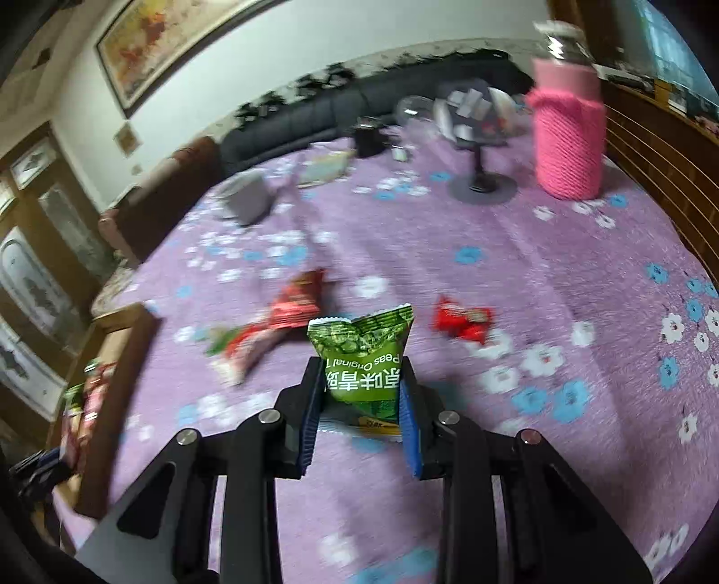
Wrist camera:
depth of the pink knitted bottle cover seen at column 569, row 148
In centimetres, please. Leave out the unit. 16.8
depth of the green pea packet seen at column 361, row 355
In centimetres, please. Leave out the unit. 11.1
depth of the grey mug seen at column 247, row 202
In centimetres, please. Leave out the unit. 36.5
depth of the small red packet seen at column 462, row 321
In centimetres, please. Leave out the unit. 15.7
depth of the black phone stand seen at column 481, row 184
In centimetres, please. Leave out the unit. 26.5
